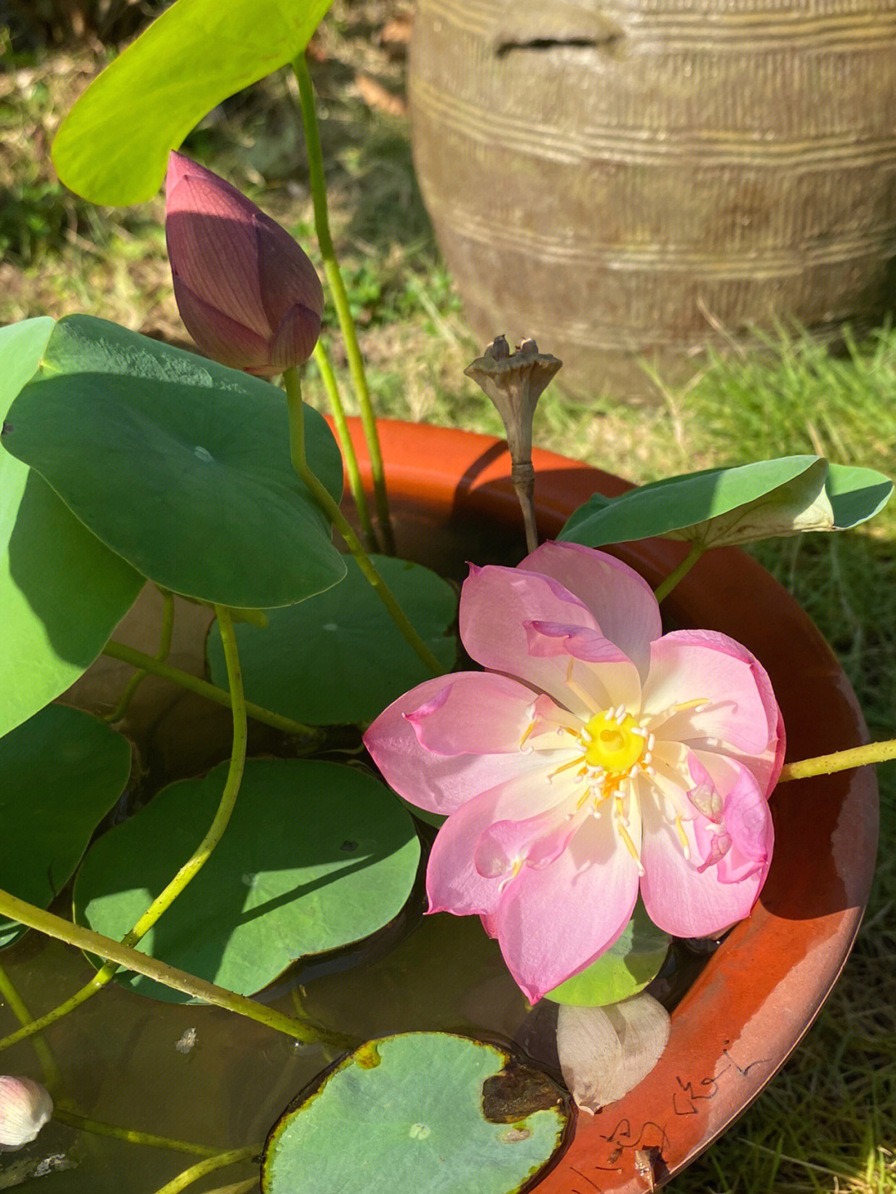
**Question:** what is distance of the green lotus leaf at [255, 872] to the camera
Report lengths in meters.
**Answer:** 0.825 meters.

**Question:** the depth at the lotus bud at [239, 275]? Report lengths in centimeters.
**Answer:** 69.4 centimeters.

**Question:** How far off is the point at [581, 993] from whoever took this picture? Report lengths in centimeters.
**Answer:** 77.5 centimeters.

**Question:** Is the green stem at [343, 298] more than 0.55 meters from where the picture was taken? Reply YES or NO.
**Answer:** YES.

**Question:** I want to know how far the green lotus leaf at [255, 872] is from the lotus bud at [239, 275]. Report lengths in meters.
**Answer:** 0.296 meters.

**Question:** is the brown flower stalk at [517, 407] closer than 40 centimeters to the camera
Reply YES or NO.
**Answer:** NO.

